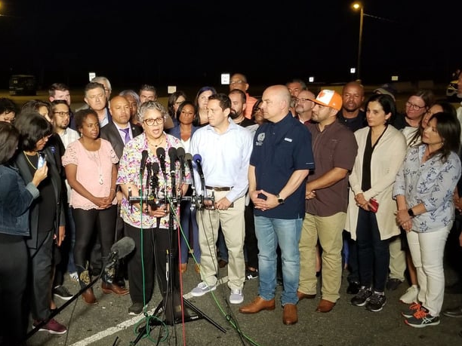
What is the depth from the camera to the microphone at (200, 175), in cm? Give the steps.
Edges: (197, 154), (200, 192)
Physical size across the line of sight ≈ 32.1 cm
Apparent size = sqrt((200 - 197)^2 + (192 - 154)^2) = 38 px
Focal length ≈ 440 px
Distance = focal length * physical size / apparent size = 440 * 32.1 / 38 = 371.7 cm
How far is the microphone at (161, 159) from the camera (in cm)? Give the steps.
Edges: (162, 148), (164, 175)
Physical size across the line of sight ≈ 21.5 cm
Apparent size = sqrt((164 - 162)^2 + (175 - 148)^2) = 27 px
Distance = focal length * physical size / apparent size = 440 * 21.5 / 27 = 350.4 cm
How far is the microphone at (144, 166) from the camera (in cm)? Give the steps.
Edges: (145, 149), (142, 179)
Physical size across the line of sight ≈ 24.5 cm
Apparent size = sqrt((145 - 142)^2 + (179 - 149)^2) = 30 px
Distance = focal length * physical size / apparent size = 440 * 24.5 / 30 = 359.3 cm
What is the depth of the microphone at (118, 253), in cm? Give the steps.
Edges: (104, 269), (135, 243)
Physical size across the line of sight ≈ 30.3 cm
Apparent size = sqrt((135 - 104)^2 + (269 - 243)^2) = 40 px
Distance = focal length * physical size / apparent size = 440 * 30.3 / 40 = 333.3 cm
